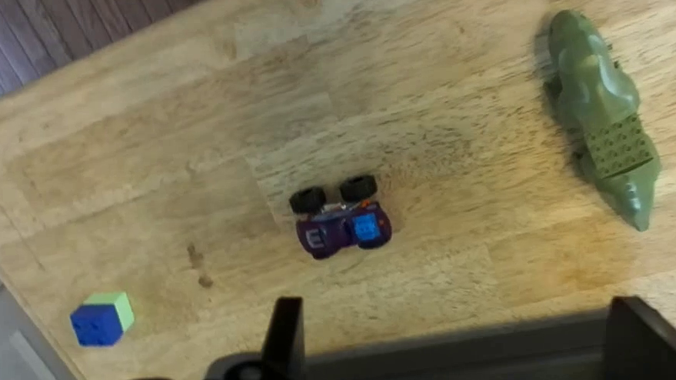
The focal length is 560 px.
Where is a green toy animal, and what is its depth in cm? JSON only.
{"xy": [595, 93], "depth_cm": 33.4}
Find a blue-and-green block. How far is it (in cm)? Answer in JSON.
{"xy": [103, 318], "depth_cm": 48.8}
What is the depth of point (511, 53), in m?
0.375
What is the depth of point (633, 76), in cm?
37.1
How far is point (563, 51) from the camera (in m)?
0.339
